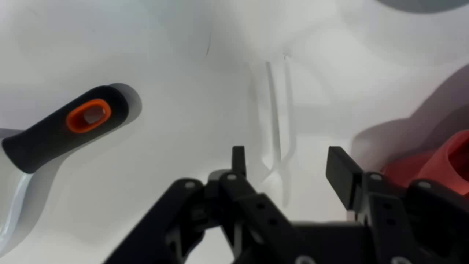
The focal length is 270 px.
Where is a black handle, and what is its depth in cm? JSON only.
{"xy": [66, 129], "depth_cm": 22.3}
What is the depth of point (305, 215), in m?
0.287
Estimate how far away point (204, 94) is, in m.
0.251
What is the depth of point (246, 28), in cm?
23.7
